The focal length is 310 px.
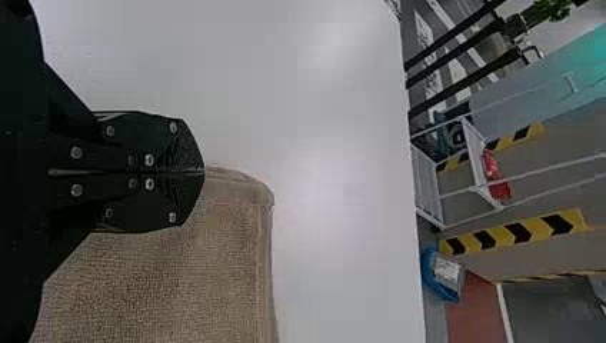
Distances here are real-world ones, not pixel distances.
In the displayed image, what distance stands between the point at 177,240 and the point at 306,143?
197 mm

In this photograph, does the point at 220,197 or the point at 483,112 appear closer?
the point at 220,197

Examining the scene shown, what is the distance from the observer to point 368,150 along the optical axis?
0.451 m

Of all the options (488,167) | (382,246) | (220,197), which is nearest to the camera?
(220,197)

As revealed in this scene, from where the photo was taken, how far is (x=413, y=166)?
2.171 meters

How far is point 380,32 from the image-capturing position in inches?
26.32

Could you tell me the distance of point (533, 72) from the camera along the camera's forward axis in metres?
2.152

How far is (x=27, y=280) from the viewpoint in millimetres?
92

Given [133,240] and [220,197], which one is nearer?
[133,240]

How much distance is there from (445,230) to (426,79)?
180.2cm

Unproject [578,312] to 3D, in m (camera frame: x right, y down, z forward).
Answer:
(3.251, 1.710, 3.708)

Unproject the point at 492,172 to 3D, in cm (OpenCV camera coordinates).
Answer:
(109.0, 1.2, 181.9)

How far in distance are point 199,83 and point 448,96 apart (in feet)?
6.906

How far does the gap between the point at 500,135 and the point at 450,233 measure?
782 mm

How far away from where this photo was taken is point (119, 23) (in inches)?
10.63

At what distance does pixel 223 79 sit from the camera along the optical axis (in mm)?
326

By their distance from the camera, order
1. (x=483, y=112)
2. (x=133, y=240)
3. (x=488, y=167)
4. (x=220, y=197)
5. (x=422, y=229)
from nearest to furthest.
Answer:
(x=133, y=240)
(x=220, y=197)
(x=488, y=167)
(x=422, y=229)
(x=483, y=112)

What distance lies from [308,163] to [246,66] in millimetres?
132

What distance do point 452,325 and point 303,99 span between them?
202.6cm

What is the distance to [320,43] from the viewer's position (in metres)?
0.488

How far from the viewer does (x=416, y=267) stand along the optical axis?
41.3 cm

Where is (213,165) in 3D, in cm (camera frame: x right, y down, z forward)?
(-8.4, -0.5, 27.7)

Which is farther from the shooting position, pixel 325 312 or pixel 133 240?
pixel 325 312
